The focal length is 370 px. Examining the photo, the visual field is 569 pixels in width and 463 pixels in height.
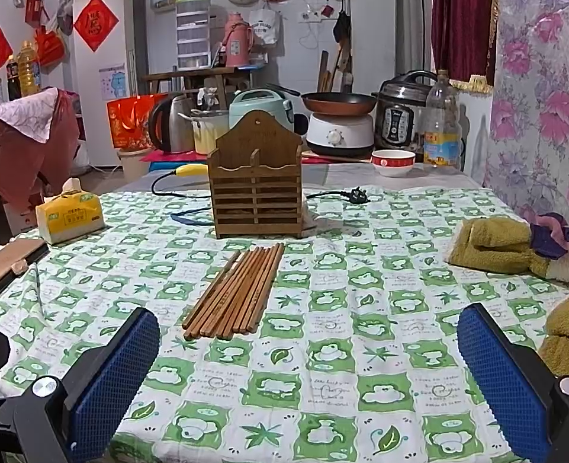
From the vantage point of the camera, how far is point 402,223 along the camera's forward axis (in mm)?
606

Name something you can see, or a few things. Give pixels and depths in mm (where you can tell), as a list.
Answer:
- holder [257, 182]: 559 mm
- cable [339, 195]
- chopsticks [238, 292]: 429 mm

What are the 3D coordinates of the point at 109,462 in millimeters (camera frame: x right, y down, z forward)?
(-143, 186, 225)

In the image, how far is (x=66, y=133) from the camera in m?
1.904

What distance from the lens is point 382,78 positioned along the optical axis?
2330mm

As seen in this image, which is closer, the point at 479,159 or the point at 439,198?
the point at 439,198

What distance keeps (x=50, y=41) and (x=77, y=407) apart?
340.3 centimetres

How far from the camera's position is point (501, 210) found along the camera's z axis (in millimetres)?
637

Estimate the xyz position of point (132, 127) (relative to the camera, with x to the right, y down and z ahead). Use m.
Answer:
(-0.993, -0.650, 2.143)

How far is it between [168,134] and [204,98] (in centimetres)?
103.7

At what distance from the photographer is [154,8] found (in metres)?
2.364

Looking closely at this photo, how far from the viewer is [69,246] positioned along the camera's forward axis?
560 mm

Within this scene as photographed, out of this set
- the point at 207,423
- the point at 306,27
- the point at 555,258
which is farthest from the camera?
the point at 306,27

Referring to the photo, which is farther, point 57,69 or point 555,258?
point 57,69

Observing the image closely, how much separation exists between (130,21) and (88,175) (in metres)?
1.277

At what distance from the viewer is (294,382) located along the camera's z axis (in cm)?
29.0

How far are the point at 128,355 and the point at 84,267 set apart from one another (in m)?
0.472

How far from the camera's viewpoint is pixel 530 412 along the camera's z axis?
0.205ft
